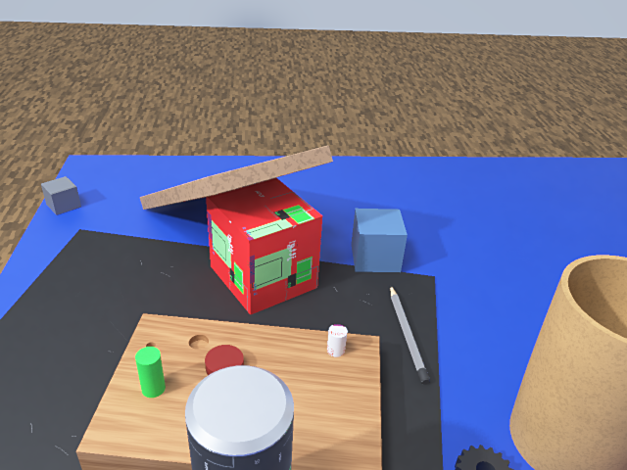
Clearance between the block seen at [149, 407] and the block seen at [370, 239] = 11.1 cm
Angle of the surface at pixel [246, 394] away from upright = 90°
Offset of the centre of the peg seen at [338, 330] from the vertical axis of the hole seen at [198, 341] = 11.2 cm
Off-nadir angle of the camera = 55°
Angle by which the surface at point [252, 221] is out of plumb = 90°
